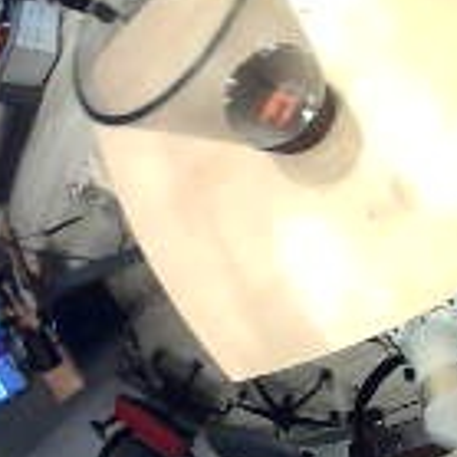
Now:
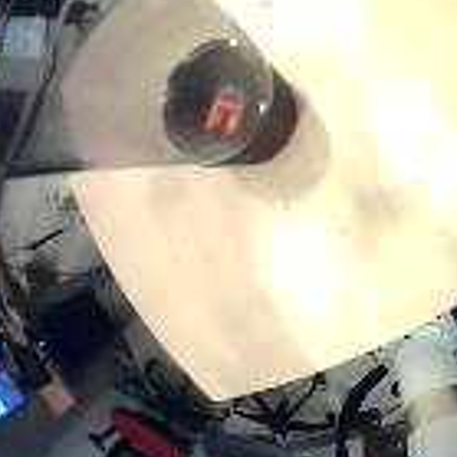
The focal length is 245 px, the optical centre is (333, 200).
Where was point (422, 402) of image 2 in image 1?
[439, 375]
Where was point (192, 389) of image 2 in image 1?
[199, 378]
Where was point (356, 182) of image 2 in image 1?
[383, 173]
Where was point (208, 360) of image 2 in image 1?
[232, 334]
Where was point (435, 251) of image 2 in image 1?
[450, 239]
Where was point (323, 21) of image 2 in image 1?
[358, 30]
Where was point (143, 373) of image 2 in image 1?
[149, 363]
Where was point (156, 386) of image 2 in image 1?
[162, 376]
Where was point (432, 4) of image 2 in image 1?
[453, 19]
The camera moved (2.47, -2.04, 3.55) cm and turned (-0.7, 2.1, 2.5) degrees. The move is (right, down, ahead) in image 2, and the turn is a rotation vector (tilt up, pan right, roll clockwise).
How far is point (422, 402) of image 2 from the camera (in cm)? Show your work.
Match in image 1: (439, 375)
Lens distortion: too large to triangulate
Estimated depth ≈ 22.6 cm
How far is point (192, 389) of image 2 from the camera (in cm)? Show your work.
Match in image 1: (199, 378)
Lens distortion: too large to triangulate
Estimated depth ≈ 122.7 cm
